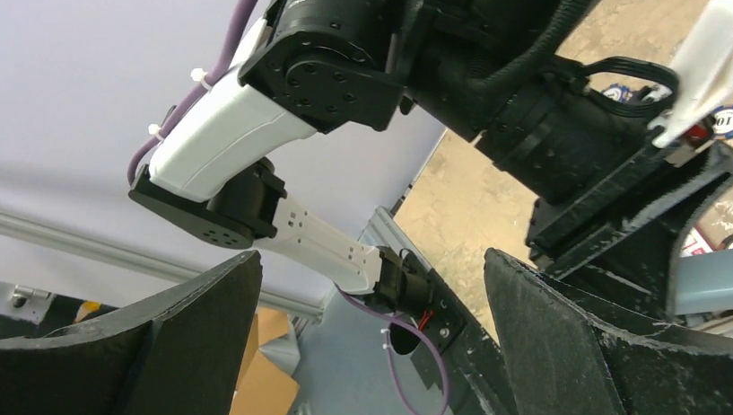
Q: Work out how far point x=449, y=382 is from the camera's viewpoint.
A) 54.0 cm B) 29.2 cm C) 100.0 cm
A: A
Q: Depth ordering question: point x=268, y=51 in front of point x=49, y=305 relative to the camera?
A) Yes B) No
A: A
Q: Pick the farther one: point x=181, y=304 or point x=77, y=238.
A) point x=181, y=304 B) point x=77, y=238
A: B
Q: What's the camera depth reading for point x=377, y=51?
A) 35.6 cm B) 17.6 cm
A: B
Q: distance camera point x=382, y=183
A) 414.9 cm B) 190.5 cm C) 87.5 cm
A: C
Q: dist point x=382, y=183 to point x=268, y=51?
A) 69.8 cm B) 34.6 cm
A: A
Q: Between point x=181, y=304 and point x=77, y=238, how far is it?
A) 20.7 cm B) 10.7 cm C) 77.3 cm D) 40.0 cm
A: C
